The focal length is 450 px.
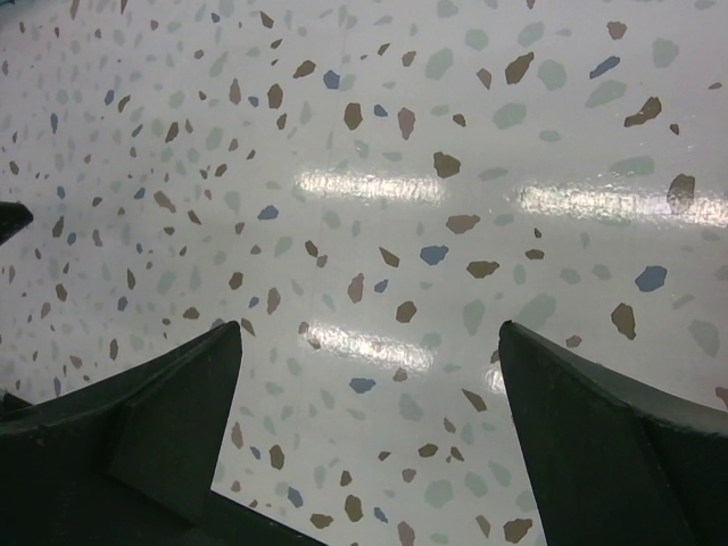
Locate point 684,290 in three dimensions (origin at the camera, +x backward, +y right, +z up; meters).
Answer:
(-0.229, 0.161, -0.005)

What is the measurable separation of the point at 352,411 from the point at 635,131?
243mm

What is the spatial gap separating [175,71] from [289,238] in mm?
190

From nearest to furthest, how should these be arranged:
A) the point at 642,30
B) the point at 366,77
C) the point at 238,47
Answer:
the point at 642,30 < the point at 366,77 < the point at 238,47

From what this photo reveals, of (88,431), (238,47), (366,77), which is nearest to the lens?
(88,431)

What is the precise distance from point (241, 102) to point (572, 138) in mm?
246

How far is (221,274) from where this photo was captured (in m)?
0.363

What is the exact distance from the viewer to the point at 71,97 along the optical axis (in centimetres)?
44.5

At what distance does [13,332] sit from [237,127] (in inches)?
14.76

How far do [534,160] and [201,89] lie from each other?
0.275m

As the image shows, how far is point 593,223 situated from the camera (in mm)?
246

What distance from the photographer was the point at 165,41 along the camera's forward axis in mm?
386

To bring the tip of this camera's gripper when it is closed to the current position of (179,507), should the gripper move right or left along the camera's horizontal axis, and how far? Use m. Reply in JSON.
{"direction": "left", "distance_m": 0.043}

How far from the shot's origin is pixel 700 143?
0.225m

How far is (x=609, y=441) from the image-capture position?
80mm

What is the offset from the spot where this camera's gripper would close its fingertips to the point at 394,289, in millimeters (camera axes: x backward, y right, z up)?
(-149, 15, 12)

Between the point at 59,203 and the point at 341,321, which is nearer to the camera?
the point at 341,321

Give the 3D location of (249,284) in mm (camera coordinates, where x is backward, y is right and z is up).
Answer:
(-350, -97, -4)

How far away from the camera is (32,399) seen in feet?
1.583

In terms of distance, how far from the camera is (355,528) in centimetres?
31.3

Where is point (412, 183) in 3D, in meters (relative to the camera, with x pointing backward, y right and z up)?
(-0.291, 0.025, 0.063)

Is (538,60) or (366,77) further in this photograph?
(366,77)

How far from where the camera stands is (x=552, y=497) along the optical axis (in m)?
0.105

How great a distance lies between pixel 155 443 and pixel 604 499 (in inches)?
3.46

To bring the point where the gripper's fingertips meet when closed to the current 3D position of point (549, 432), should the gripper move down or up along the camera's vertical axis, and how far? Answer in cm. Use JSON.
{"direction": "down", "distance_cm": 1.9}

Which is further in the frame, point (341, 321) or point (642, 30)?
point (341, 321)

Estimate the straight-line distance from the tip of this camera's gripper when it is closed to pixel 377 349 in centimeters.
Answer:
15.8
